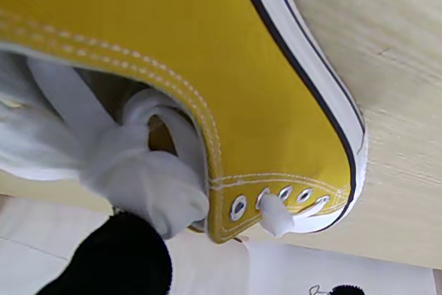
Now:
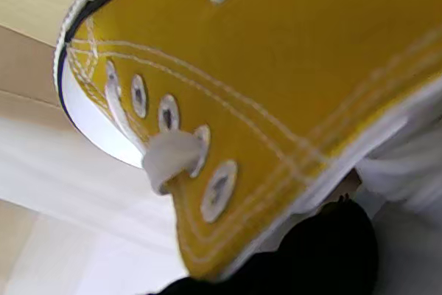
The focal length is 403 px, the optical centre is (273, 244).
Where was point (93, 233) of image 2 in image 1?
out of view
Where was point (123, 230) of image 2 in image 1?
out of view
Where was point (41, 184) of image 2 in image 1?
out of view
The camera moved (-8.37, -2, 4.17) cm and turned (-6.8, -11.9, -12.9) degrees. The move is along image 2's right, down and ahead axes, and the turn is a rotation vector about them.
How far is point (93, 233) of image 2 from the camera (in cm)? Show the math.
Same point in image 1: out of view, so can't triangulate
Depth: about 38.7 cm
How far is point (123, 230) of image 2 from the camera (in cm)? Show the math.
Same point in image 1: out of view, so can't triangulate
Depth: about 39.3 cm
